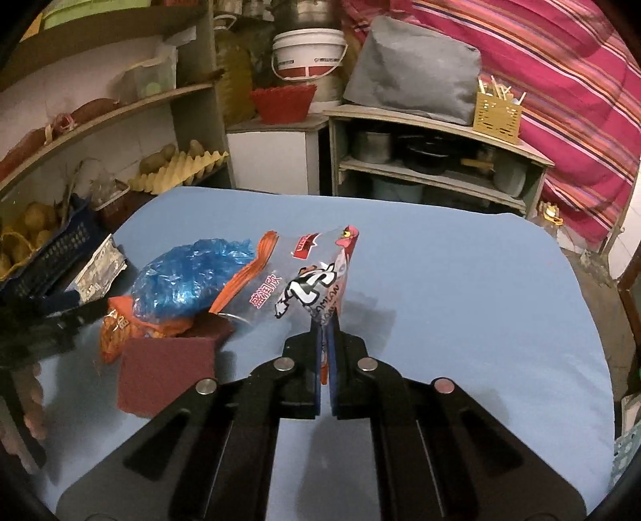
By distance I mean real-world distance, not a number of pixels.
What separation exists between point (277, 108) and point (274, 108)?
0.011 meters

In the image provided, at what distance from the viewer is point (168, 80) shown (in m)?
0.495

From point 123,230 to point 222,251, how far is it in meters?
0.295

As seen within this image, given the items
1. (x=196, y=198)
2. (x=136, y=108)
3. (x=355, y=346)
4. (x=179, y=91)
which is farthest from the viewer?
(x=179, y=91)

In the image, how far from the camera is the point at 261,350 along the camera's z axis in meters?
0.176

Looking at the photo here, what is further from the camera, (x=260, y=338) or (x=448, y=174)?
(x=448, y=174)

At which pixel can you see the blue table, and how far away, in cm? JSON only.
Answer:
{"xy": [461, 281], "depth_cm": 21.4}

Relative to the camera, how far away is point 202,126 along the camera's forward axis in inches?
28.30

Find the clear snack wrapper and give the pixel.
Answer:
(309, 277)

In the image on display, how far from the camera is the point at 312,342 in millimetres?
94

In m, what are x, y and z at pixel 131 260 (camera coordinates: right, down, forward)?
(-0.258, 0.006, 0.266)

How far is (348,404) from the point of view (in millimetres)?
65

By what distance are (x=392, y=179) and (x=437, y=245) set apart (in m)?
0.745

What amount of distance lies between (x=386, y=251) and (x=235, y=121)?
0.830 m

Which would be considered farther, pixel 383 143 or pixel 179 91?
pixel 383 143

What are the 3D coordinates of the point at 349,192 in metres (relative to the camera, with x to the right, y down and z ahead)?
(0.112, -0.246, 0.938)

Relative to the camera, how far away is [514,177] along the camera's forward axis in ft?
2.023

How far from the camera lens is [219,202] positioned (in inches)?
13.81

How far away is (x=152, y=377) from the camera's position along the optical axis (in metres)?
0.128
